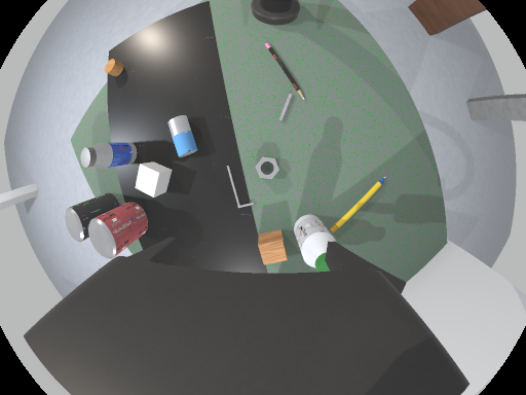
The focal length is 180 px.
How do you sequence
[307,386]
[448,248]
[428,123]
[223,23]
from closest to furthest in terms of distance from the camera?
[307,386] < [223,23] < [448,248] < [428,123]

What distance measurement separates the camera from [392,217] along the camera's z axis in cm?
31.0

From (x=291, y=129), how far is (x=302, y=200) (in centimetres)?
11.9

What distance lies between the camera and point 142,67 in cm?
23.9

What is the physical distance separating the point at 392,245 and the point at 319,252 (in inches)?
9.98

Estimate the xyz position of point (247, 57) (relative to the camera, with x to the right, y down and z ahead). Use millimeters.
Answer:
(-25, -234, 243)

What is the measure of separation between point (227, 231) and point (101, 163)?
0.812ft

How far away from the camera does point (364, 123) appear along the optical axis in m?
0.267

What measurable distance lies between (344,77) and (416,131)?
0.190 meters

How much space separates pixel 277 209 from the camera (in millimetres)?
307

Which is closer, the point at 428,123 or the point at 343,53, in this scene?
the point at 343,53

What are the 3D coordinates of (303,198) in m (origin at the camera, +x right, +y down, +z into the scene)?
(0.068, 0.003, 0.302)

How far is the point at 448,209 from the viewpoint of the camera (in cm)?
107.2

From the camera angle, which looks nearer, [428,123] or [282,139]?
[282,139]

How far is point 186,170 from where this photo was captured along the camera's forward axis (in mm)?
291

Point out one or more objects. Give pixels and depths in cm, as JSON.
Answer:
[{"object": "pen", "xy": [356, 206], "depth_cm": 29.4}, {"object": "nut", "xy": [270, 175], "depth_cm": 27.6}, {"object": "hex key", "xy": [234, 190], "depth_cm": 29.5}, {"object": "cube", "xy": [153, 178], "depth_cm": 25.1}, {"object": "bottle", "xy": [312, 241], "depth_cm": 22.6}, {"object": "battery", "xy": [182, 136], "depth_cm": 24.6}]

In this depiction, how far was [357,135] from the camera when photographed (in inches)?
10.76

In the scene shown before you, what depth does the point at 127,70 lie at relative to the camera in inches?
9.36
